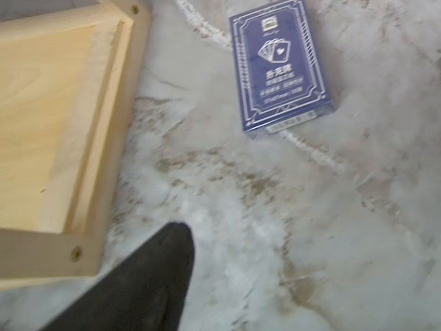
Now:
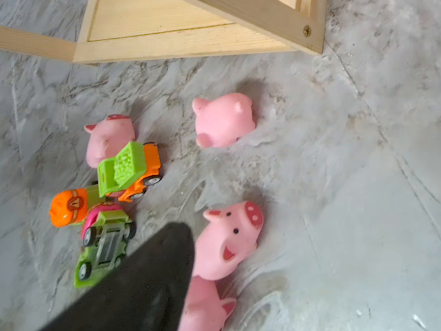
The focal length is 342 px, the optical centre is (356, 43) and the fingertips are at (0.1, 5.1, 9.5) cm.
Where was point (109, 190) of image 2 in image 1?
out of view
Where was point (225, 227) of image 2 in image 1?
out of view
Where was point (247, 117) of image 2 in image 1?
out of view
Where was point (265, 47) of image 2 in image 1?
[10, 285]
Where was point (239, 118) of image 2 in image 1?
out of view
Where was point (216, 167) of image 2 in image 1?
out of view
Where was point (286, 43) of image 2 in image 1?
[40, 279]
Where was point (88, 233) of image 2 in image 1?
out of view
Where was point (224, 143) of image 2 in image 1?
out of view
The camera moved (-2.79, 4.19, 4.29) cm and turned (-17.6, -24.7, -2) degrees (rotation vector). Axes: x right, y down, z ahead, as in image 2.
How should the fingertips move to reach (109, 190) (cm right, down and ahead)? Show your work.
Match in image 1: out of view, so can't triangulate
Depth by eye ≈ 25.9 cm
Right of the camera ≈ -18.8 cm
Down from the camera ≈ 10.4 cm
Offset = (right, down, depth) - fingertips = (-18.8, 10.4, 25.9) - (0.1, 5.1, 9.5) = (-18.9, 5.3, 16.4) cm
Between the fingers? no
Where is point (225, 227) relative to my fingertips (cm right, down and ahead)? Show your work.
Match in image 1: out of view, so can't triangulate
Depth by eye ≈ 20.6 cm
Right of the camera ≈ -7.9 cm
Down from the camera ≈ 10.4 cm
Offset = (right, down, depth) - fingertips = (-7.9, 10.4, 20.6) - (0.1, 5.1, 9.5) = (-8.0, 5.3, 11.1) cm
Between the fingers? no
